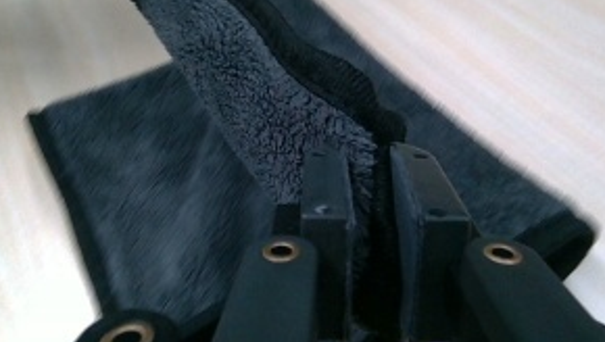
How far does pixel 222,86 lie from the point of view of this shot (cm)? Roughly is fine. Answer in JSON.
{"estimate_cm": 13}

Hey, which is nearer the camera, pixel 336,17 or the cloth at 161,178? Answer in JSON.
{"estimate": "cloth at 161,178"}

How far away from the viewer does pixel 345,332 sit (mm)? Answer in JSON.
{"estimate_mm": 75}

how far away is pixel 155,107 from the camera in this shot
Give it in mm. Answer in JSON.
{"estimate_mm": 235}

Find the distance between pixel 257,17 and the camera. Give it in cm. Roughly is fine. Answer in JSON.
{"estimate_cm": 13}

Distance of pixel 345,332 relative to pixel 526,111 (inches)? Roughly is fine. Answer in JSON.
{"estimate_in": 7}

